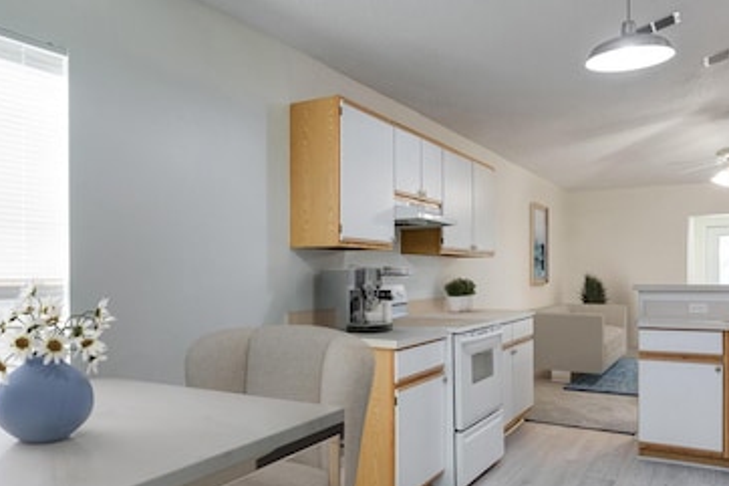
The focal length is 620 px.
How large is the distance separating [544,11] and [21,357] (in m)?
2.78

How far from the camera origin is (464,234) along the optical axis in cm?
467

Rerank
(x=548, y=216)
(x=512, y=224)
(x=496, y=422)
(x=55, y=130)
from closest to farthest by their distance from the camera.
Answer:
(x=55, y=130), (x=496, y=422), (x=512, y=224), (x=548, y=216)

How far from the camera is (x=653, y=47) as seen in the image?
2.81 meters

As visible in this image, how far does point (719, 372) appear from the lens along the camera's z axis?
380cm

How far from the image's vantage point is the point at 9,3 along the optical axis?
6.35 ft

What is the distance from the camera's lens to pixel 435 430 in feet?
10.7

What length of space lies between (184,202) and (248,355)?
859 mm

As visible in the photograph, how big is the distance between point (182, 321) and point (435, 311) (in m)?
2.67

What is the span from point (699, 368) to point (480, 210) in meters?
1.87

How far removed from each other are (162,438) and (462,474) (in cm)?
250

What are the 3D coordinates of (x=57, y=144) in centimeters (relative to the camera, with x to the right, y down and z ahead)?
(-107, -34, 208)

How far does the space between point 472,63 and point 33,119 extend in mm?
2523

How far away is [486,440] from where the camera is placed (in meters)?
3.66

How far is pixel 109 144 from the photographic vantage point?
2.25m

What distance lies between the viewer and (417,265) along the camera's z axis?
4.58 metres

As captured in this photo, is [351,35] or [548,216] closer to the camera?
[351,35]

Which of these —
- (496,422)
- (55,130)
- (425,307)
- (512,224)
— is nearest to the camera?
(55,130)

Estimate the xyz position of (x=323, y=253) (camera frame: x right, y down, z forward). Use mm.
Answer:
(-246, 63, 3532)

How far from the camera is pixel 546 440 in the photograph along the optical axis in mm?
4424

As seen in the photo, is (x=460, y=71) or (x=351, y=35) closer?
(x=351, y=35)

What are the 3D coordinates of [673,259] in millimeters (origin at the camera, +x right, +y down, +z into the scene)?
(4160, 253, 9008)

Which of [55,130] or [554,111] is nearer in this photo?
[55,130]
